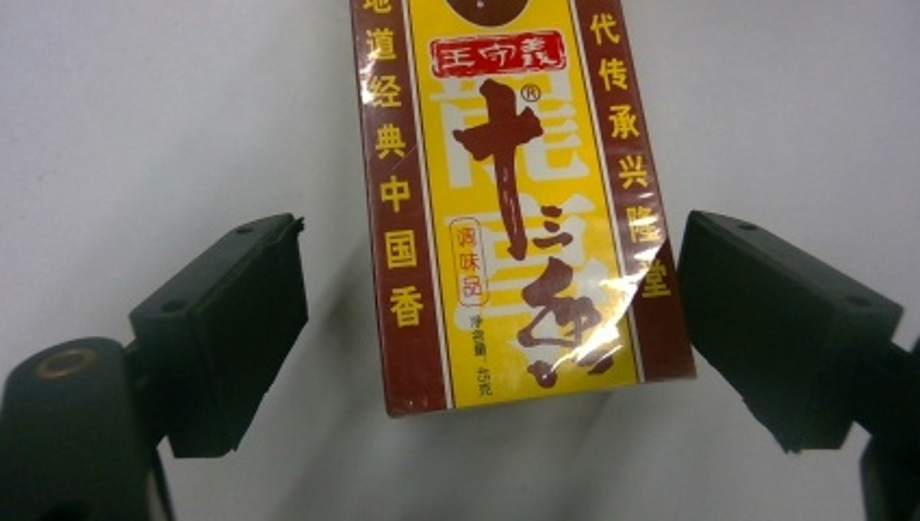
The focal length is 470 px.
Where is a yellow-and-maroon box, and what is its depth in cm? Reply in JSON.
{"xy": [528, 298], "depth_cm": 8.9}
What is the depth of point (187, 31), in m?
0.12
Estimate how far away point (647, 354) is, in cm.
8.8
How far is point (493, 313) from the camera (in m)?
0.09
